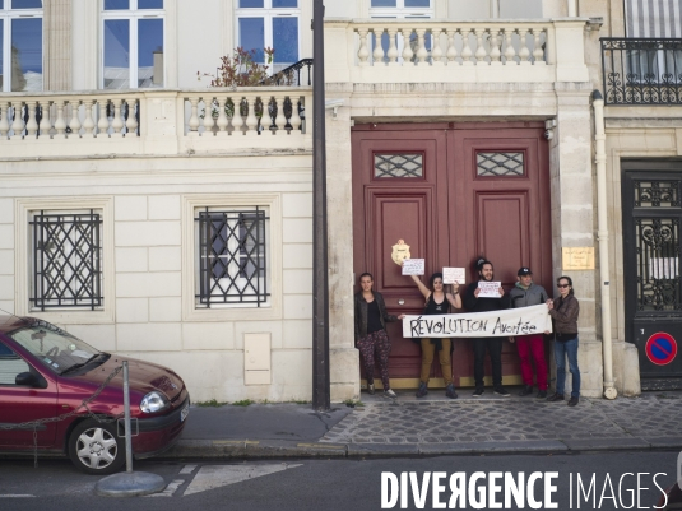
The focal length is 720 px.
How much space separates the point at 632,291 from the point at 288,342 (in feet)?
17.8

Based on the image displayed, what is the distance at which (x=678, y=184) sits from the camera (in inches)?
452

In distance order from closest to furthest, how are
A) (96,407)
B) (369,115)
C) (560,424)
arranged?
(96,407), (560,424), (369,115)

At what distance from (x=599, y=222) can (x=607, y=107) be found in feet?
6.03

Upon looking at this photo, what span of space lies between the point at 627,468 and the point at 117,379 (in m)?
5.40

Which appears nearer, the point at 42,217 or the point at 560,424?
the point at 560,424

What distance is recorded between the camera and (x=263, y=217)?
10882 mm

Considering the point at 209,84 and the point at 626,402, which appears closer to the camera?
the point at 626,402

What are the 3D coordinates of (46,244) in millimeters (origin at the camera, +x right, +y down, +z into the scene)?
(-4465, -174, 10832)

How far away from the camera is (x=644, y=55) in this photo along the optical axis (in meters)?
11.6

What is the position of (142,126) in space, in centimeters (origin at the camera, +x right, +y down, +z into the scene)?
(-300, -194, 1078)

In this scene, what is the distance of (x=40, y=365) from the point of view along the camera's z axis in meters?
7.43

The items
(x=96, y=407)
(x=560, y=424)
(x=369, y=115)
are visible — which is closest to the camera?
(x=96, y=407)

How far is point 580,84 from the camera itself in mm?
10876

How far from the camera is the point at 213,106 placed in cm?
1100

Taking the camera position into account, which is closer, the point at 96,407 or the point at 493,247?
the point at 96,407

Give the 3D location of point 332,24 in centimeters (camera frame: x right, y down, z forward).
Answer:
(-13, -344, 1071)

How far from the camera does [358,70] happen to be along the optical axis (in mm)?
10779

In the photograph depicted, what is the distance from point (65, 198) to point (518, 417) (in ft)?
23.7

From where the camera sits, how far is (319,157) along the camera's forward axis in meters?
9.89

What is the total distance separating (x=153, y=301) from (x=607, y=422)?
6496mm

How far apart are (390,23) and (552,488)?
7.04m

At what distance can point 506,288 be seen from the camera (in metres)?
11.2
